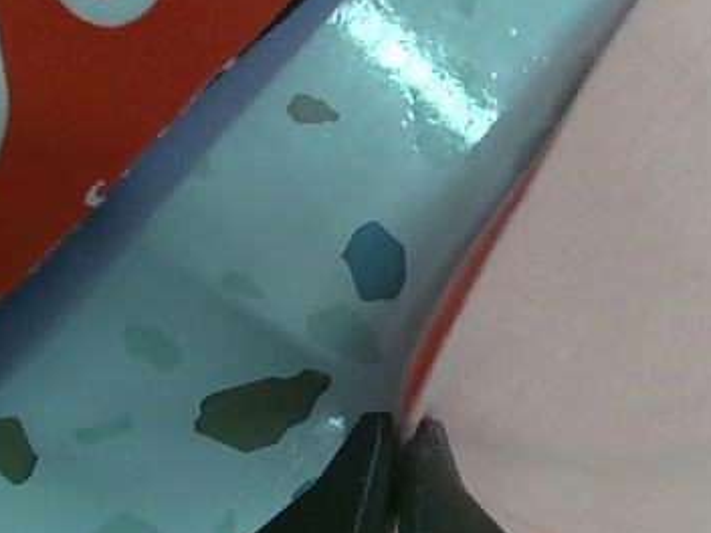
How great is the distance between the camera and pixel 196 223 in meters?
0.14

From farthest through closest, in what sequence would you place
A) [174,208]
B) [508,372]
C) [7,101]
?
[508,372] > [174,208] > [7,101]

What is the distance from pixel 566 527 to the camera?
0.585 feet

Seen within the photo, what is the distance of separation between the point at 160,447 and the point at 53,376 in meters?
0.02

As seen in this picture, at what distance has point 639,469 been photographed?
177 mm

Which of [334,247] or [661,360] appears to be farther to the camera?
[661,360]

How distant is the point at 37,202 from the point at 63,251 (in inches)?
2.71

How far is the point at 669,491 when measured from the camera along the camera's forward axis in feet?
0.59

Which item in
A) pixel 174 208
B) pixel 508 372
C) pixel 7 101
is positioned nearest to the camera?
pixel 7 101

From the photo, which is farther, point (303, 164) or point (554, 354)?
point (554, 354)

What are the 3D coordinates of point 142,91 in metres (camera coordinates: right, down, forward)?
(-0.019, -0.016, 0.076)

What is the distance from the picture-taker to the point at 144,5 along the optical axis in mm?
71

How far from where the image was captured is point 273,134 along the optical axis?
14.3 centimetres

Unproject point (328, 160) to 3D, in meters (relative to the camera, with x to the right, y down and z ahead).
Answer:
(-0.005, -0.019, 0.146)

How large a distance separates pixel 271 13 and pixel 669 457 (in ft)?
0.47

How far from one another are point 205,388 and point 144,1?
9.5 cm

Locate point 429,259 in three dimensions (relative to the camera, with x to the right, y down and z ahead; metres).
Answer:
(0.015, -0.001, 0.154)

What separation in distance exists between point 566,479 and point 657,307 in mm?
44

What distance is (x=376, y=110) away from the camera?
0.476 feet

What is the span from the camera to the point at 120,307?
147 mm

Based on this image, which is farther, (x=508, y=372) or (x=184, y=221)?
(x=508, y=372)

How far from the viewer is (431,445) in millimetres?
123
